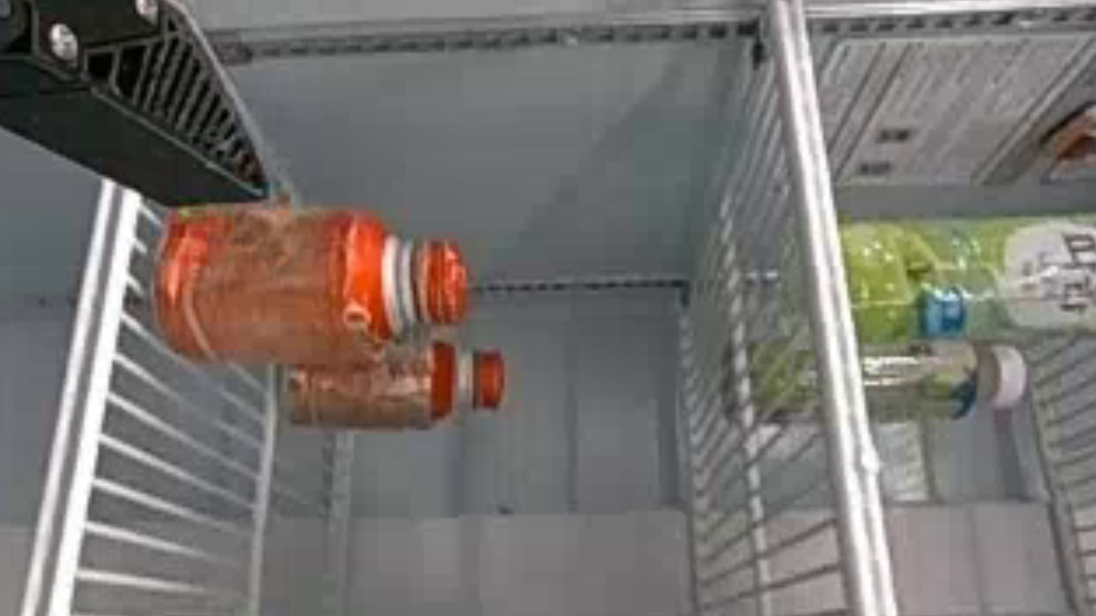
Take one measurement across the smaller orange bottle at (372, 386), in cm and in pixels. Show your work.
Physical size ≈ 12.5 cm
Edge pixels: (288, 386), (502, 386)
Size in the image = 502 - 288 = 214 px
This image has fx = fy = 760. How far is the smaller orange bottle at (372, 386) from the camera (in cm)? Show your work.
Distance from the camera = focal length · physical size / size in the image = 760 · 12.5 / 214 = 44.4 cm
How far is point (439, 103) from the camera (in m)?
0.426
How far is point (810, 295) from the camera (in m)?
0.292
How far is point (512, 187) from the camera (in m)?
0.508
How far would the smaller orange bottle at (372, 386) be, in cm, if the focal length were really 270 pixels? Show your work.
Distance from the camera = focal length · physical size / size in the image = 270 · 12.5 / 214 = 15.8 cm
